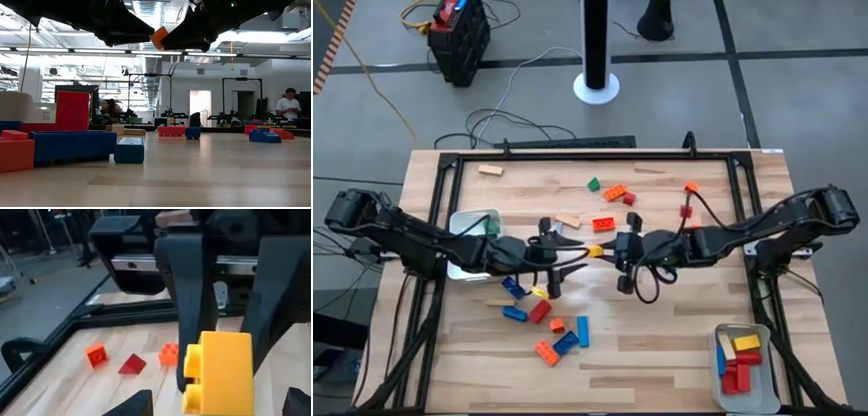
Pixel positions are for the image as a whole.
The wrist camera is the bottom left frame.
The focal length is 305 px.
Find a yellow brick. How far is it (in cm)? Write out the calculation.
Location: (220, 374)
Endpoints: (183, 374), (252, 375)
Span in the image = √((252 - 183)² + (375 - 374)²) = 69 px
Actual span ≈ 2.7 cm
Distance = focal length · actual span / span in the image = 305 · 2.7 / 69 = 11.9 cm
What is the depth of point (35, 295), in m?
4.013
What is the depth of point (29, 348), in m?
0.570
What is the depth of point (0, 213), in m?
4.650
